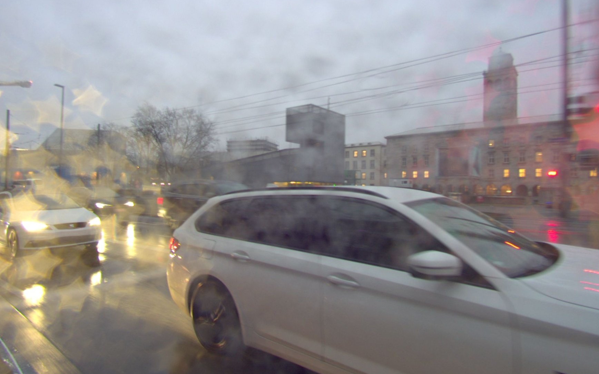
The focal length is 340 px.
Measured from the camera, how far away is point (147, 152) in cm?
7640

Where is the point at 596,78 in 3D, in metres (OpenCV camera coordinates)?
(6.84, -2.44, 8.29)

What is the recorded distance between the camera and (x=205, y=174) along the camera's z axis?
63.9 meters

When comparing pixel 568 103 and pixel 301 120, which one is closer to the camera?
pixel 568 103

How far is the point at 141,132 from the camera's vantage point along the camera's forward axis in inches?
2734

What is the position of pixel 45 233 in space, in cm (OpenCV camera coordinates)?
(-564, 100, 740)

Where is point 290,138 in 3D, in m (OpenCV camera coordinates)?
(-1.31, -7.01, 51.07)

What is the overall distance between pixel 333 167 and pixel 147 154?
40224 mm

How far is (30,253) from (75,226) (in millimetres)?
1007

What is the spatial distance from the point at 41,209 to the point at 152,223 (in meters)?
5.60

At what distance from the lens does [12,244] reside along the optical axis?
7.22m

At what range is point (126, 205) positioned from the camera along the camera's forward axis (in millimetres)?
14969

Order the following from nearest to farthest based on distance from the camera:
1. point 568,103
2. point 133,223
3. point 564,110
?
point 133,223 → point 564,110 → point 568,103

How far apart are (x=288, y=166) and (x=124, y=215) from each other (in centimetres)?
3720

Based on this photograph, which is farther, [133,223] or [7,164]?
[7,164]

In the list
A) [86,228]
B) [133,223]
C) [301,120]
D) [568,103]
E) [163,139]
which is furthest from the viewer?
[163,139]

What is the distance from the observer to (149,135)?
7010 cm

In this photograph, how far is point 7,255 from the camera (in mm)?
7255

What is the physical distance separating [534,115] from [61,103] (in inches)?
1184

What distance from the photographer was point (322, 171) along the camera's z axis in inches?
2019

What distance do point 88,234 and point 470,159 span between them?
190 ft

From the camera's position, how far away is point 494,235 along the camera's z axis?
3142 mm

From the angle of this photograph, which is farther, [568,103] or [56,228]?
[568,103]
